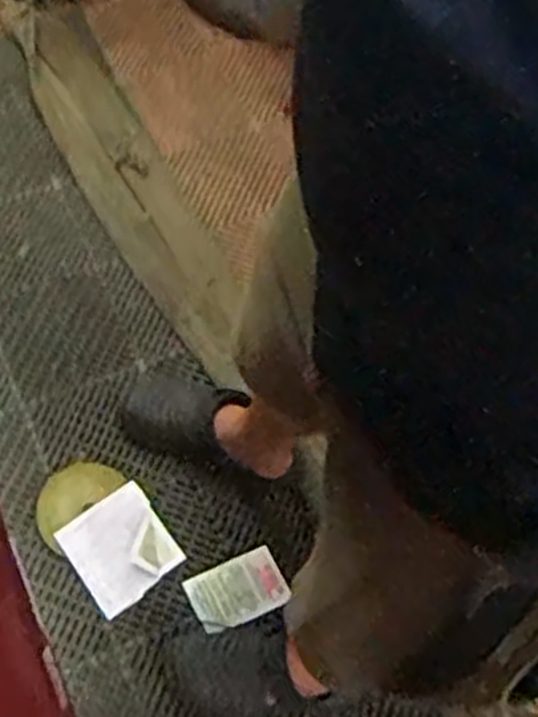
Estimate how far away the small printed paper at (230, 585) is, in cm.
132.9
